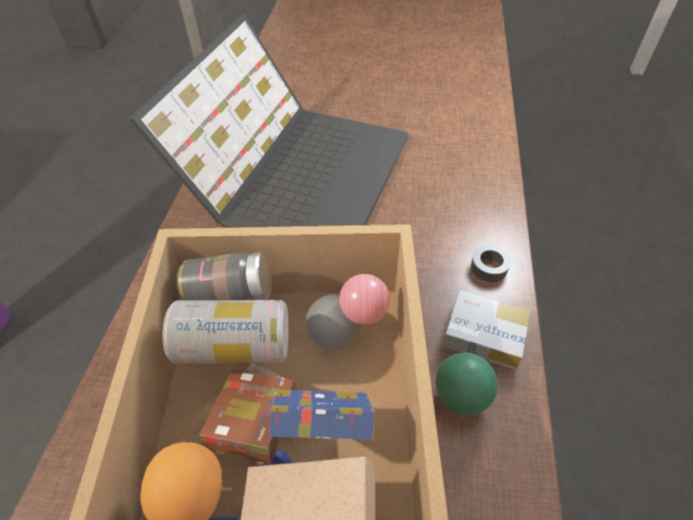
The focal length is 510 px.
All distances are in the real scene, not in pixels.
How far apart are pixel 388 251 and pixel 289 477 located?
281 millimetres

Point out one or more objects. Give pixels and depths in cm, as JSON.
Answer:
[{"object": "laptop", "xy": [263, 142], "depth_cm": 84.4}, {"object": "box", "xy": [244, 417], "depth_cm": 51.6}, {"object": "jar", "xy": [225, 278], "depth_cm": 56.1}]

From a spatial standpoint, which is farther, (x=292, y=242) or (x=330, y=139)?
(x=330, y=139)

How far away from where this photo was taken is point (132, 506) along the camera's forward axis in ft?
1.610

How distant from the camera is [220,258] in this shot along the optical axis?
1.894 feet

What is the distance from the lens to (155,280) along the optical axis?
55.4 cm

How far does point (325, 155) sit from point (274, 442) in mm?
497

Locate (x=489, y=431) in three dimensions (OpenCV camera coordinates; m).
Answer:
(0.157, 0.189, 0.565)

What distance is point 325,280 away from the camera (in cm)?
66.2

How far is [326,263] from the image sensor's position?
2.082ft

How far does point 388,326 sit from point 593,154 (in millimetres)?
1800

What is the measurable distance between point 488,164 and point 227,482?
619 millimetres

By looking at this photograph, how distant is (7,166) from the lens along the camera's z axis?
2.093 meters

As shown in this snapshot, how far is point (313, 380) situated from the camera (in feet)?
1.975

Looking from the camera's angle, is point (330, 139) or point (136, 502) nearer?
point (136, 502)

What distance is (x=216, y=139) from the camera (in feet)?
2.498

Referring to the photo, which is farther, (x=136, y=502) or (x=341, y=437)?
(x=136, y=502)

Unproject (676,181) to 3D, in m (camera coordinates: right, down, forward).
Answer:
(1.275, -0.305, 1.974)
